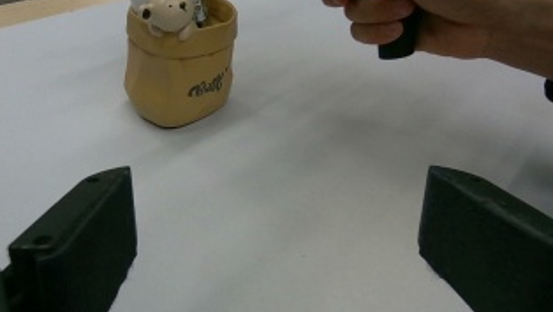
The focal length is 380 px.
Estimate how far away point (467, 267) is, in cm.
8.4
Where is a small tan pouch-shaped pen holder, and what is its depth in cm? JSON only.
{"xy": [178, 71], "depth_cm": 25.9}
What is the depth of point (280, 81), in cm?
36.1
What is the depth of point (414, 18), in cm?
26.4
